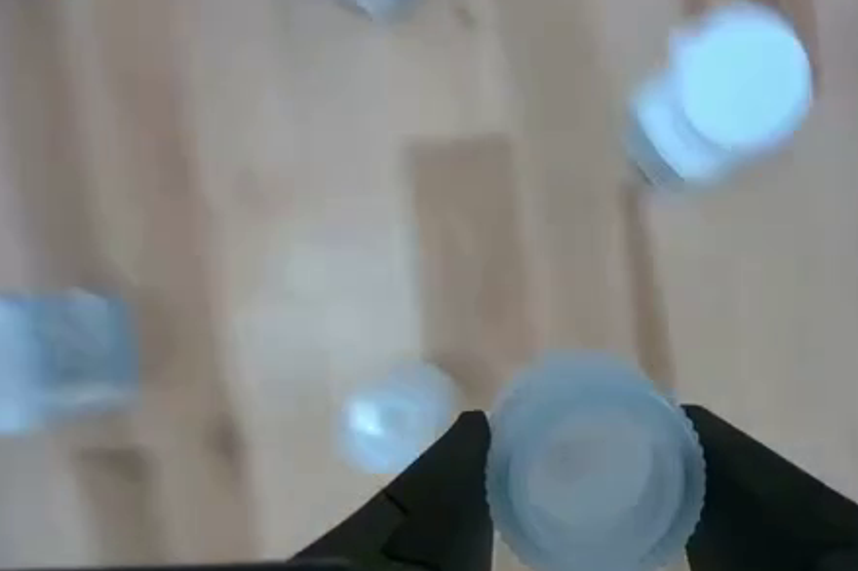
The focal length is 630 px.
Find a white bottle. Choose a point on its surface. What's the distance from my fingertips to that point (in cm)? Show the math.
Where the fingertips would meet: pixel (577, 443), depth ≈ 11.0 cm
White bottle: pixel (718, 110), depth ≈ 18.5 cm
Forward = object depth - fingertip depth = 18.5 - 11.0 = 7.5 cm
Right of the fingertips ≈ 4.9 cm
Down from the fingertips ≈ -8.4 cm
Straight-line distance = sqrt(forward^2 + right^2 + down^2) = sqrt(7.5^2 + 4.9^2 + (-8.4)^2) = 12.3 cm
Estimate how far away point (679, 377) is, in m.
0.28
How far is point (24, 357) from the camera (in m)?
0.21
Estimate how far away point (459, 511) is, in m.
0.07
